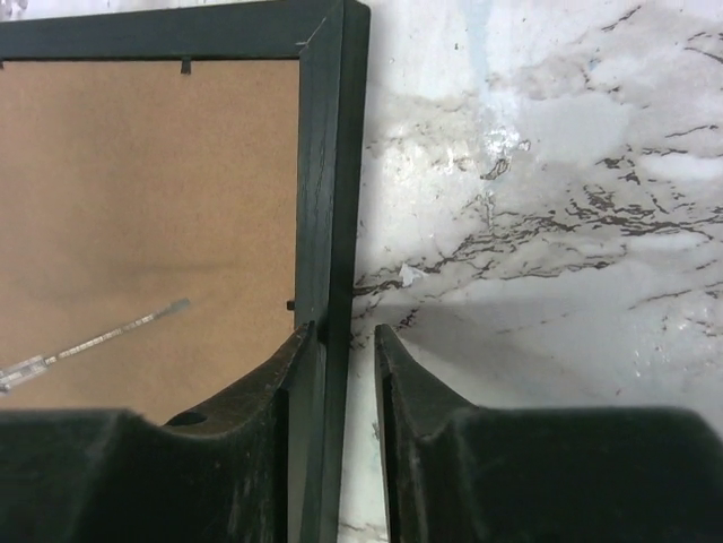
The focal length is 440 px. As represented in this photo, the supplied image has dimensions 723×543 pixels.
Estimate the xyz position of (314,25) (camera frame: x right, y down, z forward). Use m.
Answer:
(-0.015, -0.076, 0.135)

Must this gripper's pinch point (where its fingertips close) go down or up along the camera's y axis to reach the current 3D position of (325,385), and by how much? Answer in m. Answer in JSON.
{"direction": "down", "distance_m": 0.021}

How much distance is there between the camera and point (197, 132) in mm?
169

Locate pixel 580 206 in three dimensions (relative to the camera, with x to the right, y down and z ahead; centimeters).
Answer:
(5.7, -1.8, 11.6)

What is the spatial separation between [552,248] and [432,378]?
0.06 meters

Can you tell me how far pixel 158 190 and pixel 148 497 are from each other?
0.567ft

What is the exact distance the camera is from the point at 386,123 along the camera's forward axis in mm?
138

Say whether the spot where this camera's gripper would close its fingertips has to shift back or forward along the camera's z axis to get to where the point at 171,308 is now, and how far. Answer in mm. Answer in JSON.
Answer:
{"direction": "forward", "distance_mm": 57}

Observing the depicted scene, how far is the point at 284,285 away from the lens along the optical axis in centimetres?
16.7

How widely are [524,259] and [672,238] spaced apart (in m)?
0.04

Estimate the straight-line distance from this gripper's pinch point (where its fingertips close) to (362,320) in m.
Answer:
0.01

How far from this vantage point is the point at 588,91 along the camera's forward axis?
0.357ft

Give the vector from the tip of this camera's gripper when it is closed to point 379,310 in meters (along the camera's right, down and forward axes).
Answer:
(0.011, -0.007, 0.008)

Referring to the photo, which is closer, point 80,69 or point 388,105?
point 388,105

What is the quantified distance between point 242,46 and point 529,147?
0.331 ft

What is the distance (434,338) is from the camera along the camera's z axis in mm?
148

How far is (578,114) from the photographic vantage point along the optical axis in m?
0.11

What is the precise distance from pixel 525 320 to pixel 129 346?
202 millimetres

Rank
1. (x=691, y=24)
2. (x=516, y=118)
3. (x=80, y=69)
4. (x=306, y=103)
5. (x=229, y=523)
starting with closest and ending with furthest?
(x=229, y=523) → (x=691, y=24) → (x=516, y=118) → (x=306, y=103) → (x=80, y=69)

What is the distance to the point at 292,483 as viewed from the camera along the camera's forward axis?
9.4 cm

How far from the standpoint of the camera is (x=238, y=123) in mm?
158

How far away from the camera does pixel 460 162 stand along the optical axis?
5.10 inches

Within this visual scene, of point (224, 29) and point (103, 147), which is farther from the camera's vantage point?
point (103, 147)

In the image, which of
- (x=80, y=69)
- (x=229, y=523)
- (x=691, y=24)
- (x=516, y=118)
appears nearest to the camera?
(x=229, y=523)

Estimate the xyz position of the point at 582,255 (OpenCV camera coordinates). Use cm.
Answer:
(5.9, -0.5, 11.9)

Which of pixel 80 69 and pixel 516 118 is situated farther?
pixel 80 69

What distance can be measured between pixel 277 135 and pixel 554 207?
0.09 metres
